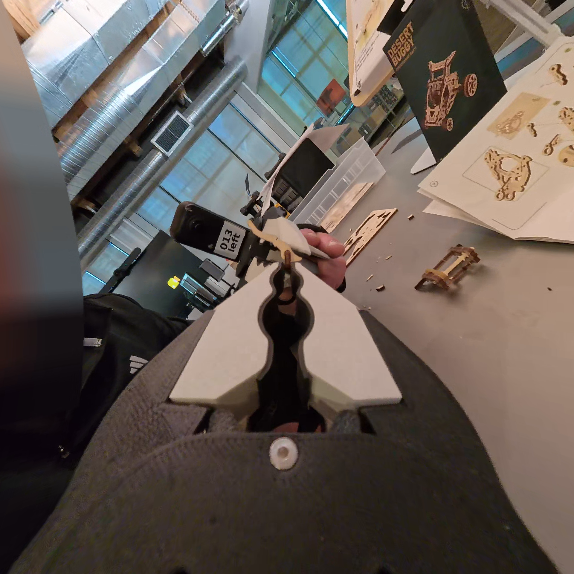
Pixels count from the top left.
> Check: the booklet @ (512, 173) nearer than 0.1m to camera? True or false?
False
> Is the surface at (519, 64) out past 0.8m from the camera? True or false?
False
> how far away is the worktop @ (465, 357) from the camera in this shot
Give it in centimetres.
16.5cm
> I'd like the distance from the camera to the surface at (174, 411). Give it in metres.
0.060m
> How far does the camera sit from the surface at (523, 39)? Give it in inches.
17.6in
